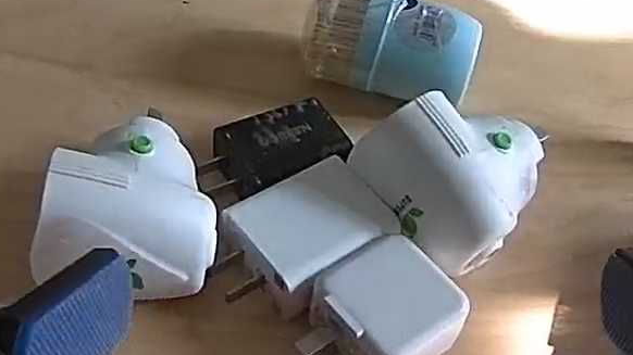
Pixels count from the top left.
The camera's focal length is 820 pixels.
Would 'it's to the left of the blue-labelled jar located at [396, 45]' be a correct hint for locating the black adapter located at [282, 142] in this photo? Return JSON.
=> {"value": "yes"}
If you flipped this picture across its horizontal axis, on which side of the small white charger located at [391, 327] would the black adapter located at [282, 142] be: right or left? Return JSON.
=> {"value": "left"}
